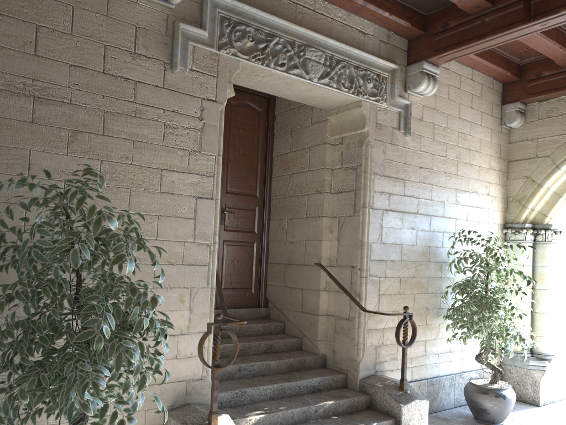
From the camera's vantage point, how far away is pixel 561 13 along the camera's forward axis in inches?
123

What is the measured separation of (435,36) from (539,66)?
1492mm

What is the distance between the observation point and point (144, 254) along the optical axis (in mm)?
2747

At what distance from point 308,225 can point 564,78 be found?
2751 mm

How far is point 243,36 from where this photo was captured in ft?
10.2

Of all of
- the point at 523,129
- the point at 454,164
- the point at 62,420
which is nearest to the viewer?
the point at 62,420

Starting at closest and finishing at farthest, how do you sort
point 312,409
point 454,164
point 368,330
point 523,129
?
1. point 312,409
2. point 368,330
3. point 454,164
4. point 523,129

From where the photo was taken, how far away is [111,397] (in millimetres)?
1882

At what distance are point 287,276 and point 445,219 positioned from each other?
1.51 metres

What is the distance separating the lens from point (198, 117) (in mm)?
2949

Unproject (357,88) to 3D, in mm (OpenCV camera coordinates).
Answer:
(565, -1113, 3722)

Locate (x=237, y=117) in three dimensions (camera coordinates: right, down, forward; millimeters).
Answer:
(-415, -1083, 4509)

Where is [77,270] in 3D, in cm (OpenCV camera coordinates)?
(-83, 14, 197)

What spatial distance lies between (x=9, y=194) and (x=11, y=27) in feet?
2.63

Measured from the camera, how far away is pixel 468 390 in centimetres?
409

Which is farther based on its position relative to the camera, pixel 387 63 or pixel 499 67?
pixel 499 67

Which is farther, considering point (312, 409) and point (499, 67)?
point (499, 67)

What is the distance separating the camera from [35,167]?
242cm

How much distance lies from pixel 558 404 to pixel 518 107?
2915mm

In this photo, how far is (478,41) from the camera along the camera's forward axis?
141 inches

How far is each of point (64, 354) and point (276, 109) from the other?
11.3 ft

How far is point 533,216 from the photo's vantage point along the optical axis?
4.91m

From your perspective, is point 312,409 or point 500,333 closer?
point 312,409
